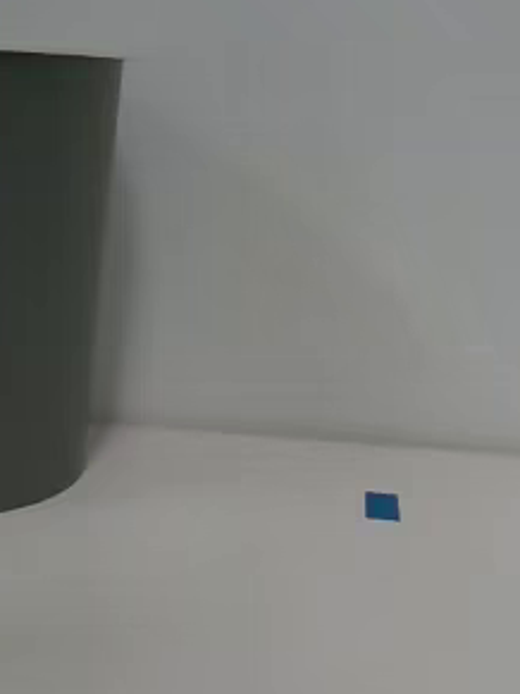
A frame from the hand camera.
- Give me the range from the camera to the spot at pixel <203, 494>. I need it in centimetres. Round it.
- About 54cm.
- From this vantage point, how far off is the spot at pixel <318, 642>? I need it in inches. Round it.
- About 15in.
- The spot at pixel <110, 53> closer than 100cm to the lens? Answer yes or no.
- Yes.
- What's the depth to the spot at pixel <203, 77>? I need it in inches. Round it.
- About 23in.
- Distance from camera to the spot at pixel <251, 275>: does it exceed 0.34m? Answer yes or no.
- Yes.
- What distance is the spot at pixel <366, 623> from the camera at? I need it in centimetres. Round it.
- About 41cm.
